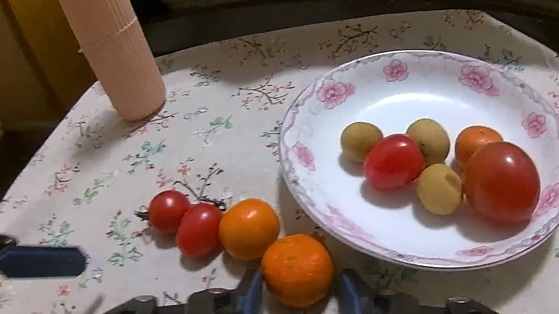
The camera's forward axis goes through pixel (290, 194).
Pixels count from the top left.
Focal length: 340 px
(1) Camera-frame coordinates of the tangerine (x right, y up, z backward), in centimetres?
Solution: [-0.1, -3.4, -15.4]
